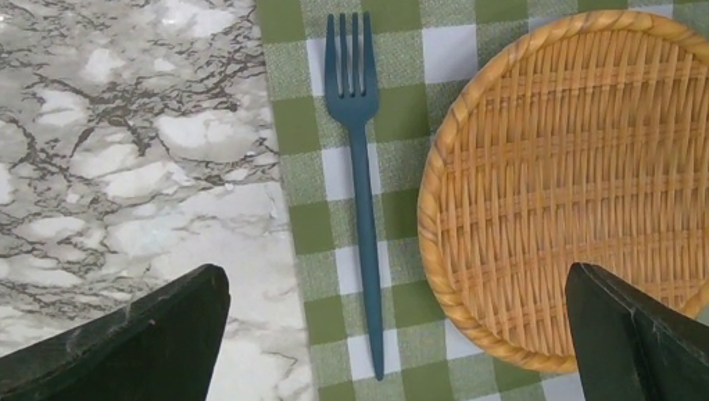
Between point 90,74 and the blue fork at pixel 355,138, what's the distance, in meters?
around 0.109 m
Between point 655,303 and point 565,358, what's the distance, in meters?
around 0.204 m
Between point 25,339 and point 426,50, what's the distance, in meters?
around 0.218 m
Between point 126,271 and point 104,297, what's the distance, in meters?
around 0.016 m
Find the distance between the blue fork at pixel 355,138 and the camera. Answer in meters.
around 0.268 m
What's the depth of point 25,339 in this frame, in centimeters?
around 28.3 cm
